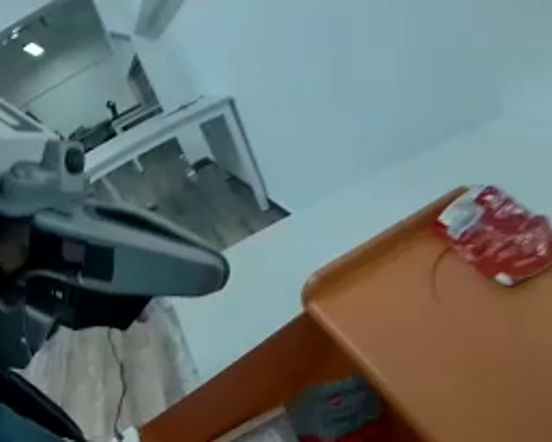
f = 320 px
From the lens, pixel [82, 372] is about 1477 millimeters away.
Pixel [185, 310] is at a depth of 318 millimeters.
In this image, the depth of pixel [243, 95] is roughly 1740 millimeters.
Comparing pixel [99, 331] with pixel [499, 217], the object at greater depth is pixel [99, 331].
Between pixel [185, 310] and pixel [243, 95], the distance is 1612 millimeters.
Relative to the camera, pixel [518, 322] sits at a depth of 123 millimeters.
The camera is separated from pixel [550, 329] by 114 millimeters.
